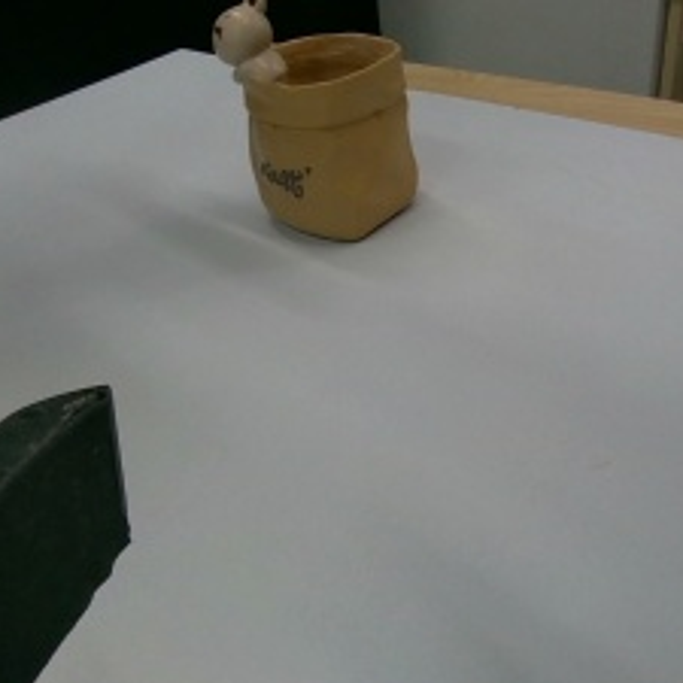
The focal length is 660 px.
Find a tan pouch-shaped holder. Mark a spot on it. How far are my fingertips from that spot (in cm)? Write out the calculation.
Where the fingertips would meet: at (436, 414), depth ≈ 11.2 cm
Tan pouch-shaped holder: at (335, 162), depth ≈ 29.4 cm
Ahead = object depth - fingertip depth = 29.4 - 11.2 = 18.2 cm
Right of the fingertips ≈ -3.0 cm
Down from the fingertips ≈ -9.9 cm
Total distance = √(ahead² + right² + down²) = √(18.2² + (-3.0)² + (-9.9)²) = 20.9 cm
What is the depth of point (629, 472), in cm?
19.6
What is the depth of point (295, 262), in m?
0.32
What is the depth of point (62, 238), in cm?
37.4
